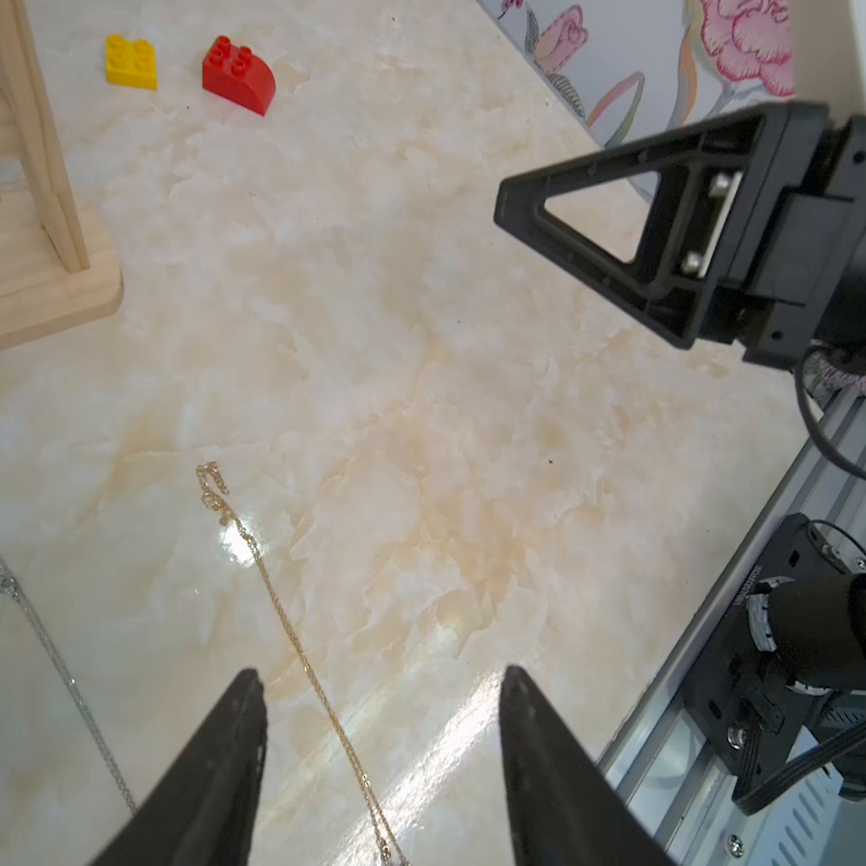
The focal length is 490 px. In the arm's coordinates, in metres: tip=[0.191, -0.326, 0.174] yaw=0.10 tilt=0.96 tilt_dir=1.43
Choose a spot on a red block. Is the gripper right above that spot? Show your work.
Red block: pixel (239, 76)
Spot straight below the gripper: (274, 681)
Gap right in the image ≈ -0.063 m
Gap up in the image ≈ 0.369 m
Image right, in the arm's axes = (cos(yaw), sin(yaw)) = (cos(0.10), sin(0.10)) = (0.995, 0.100)
Image up, in the arm's axes = (-sin(yaw), cos(yaw)) = (-0.100, 0.995)
Move = gap right · image right + gap up · image up = -0.063 · (0.995, 0.100) + 0.369 · (-0.100, 0.995) = (-0.100, 0.361) m
Goal = tip + move = (0.191, -0.326) + (-0.100, 0.361) = (0.091, 0.035) m
Length of the move = √((-0.100)² + 0.361²) = 0.375 m
Lined up (within 0.02 m)? 0.375 ≥ 0.02, so no
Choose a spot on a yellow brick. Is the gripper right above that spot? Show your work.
Yellow brick: pixel (128, 55)
Spot straight below the gripper: (274, 681)
Gap right in the image ≈ -0.137 m
Gap up in the image ≈ 0.366 m
Image right, in the arm's axes = (cos(yaw), sin(yaw)) = (cos(0.10), sin(0.10)) = (0.995, 0.100)
Image up, in the arm's axes = (-sin(yaw), cos(yaw)) = (-0.100, 0.995)
Move = gap right · image right + gap up · image up = -0.137 · (0.995, 0.100) + 0.366 · (-0.100, 0.995) = (-0.173, 0.350) m
Goal = tip + move = (0.191, -0.326) + (-0.173, 0.350) = (0.018, 0.024) m
Length of the move = √((-0.173)² + 0.350²) = 0.390 m
Lined up (within 0.02 m)? 0.390 ≥ 0.02, so no
